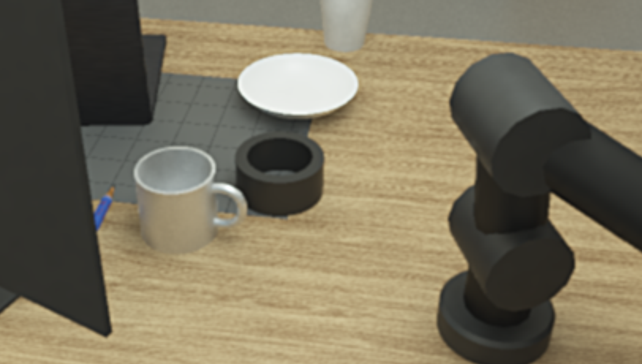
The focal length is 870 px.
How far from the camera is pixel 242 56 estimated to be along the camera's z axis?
1292 mm

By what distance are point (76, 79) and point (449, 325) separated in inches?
22.04

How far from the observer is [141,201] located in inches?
35.79

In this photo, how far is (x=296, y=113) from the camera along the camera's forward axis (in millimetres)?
1107

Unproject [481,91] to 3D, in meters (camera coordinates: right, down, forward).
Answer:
(0.128, -0.073, 0.700)

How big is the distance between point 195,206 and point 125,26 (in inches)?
10.47

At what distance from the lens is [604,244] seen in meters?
0.97

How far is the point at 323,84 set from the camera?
121.4cm

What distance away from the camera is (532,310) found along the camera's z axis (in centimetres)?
83.1

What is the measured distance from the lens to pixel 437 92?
1.22 meters

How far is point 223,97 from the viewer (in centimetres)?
119.5

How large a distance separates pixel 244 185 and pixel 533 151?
0.40m

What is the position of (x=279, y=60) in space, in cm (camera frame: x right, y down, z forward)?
(-6.0, -17.1, 122.7)
